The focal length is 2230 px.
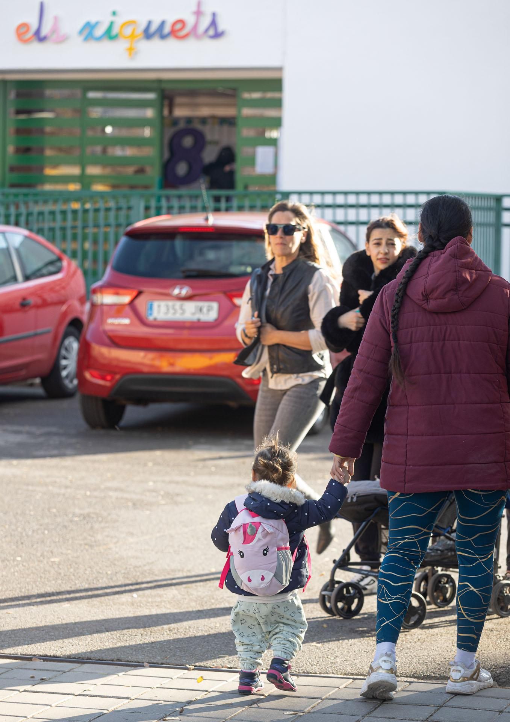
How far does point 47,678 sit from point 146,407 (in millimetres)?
14482

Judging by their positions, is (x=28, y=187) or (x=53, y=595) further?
(x=28, y=187)

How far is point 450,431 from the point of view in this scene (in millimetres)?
7500

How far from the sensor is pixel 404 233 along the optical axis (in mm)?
10328

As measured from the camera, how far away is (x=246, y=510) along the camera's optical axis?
7.95m

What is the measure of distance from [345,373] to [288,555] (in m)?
2.63

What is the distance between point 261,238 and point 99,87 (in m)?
20.1

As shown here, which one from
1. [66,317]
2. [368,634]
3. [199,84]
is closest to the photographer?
[368,634]

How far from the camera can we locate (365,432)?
7.96m

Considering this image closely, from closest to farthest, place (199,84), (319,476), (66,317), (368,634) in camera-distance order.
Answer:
(368,634)
(319,476)
(66,317)
(199,84)

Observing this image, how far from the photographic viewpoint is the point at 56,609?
1010 cm

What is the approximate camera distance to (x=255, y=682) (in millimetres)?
7809

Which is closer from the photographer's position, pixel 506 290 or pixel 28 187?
pixel 506 290

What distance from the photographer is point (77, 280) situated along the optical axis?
23797 mm

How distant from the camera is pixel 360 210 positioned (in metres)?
29.1

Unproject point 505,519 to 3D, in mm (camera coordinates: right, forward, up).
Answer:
(1508, 13391, -953)

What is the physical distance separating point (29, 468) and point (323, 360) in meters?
5.14

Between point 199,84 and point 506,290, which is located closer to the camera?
point 506,290

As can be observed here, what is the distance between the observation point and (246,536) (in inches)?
310

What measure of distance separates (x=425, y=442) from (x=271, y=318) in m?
3.94

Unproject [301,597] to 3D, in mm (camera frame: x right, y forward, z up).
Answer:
(221, 10539, -1118)

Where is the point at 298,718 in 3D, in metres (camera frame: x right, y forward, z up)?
(0.14, 7.22, -1.16)

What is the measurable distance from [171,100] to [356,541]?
1147 inches
